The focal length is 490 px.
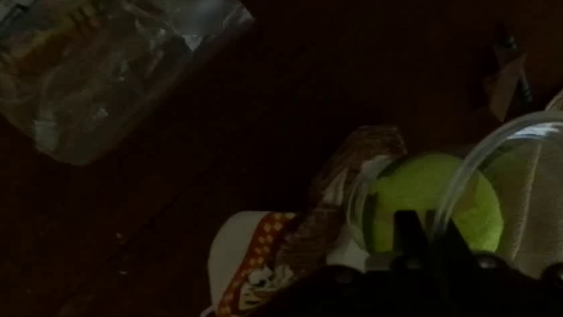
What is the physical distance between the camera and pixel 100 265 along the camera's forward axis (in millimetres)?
434

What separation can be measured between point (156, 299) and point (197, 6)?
279 mm

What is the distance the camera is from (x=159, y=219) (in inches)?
16.72

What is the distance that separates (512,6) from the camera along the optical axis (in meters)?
0.399

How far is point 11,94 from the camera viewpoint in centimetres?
31.1

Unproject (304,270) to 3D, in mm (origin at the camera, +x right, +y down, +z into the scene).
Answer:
(19, 90, 389)

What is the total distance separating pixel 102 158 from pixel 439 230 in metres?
0.302

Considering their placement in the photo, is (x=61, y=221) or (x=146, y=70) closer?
(x=146, y=70)

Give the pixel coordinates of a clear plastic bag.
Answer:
(105, 75)

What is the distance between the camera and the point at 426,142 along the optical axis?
443 millimetres

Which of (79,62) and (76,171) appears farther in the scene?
(76,171)

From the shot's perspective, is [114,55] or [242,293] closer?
[114,55]

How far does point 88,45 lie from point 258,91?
12.8cm

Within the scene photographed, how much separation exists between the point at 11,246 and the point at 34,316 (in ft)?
0.253

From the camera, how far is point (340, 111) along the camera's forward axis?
1.347ft

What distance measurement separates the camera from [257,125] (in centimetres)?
40.2

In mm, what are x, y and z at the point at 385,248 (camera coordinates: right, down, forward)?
(40, 34, 184)

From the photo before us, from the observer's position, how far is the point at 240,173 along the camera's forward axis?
419 mm
